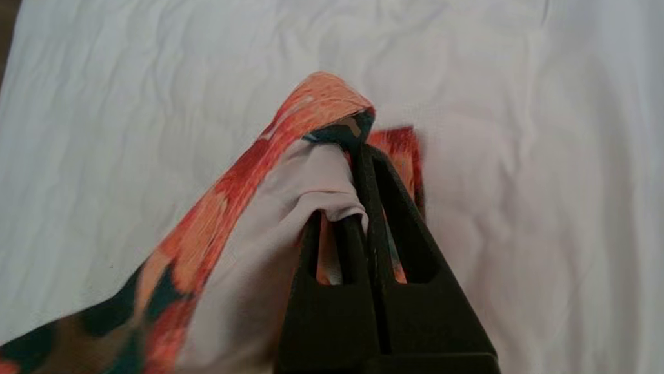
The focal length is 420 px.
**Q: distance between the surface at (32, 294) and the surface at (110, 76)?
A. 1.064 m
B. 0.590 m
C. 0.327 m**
C.

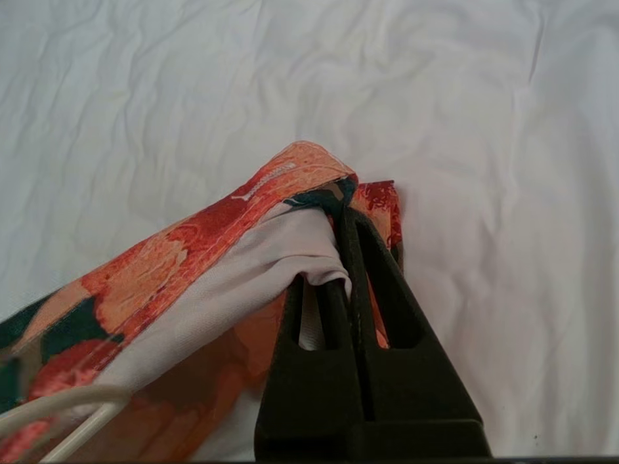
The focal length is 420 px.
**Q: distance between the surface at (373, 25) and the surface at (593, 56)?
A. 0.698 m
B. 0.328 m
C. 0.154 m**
C.

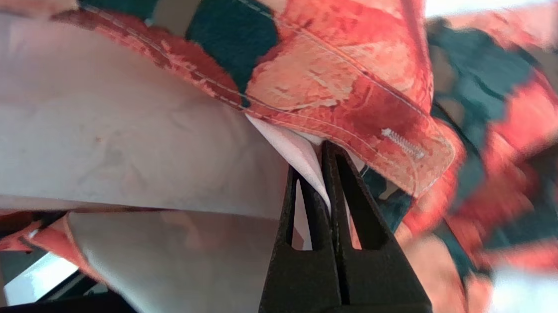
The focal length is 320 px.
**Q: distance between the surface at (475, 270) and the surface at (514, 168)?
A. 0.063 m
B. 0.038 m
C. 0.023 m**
A.

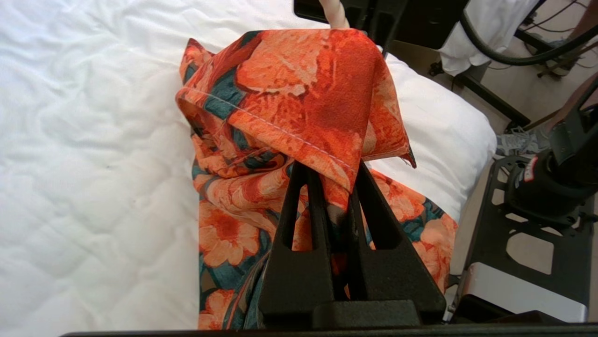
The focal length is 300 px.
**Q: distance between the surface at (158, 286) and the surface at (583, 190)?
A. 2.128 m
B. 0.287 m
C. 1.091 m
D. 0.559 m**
D.

